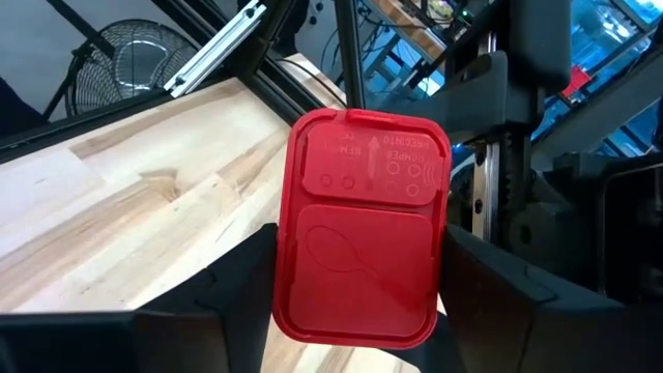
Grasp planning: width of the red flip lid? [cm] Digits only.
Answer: 4.6
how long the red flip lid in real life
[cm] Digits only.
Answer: 6.6
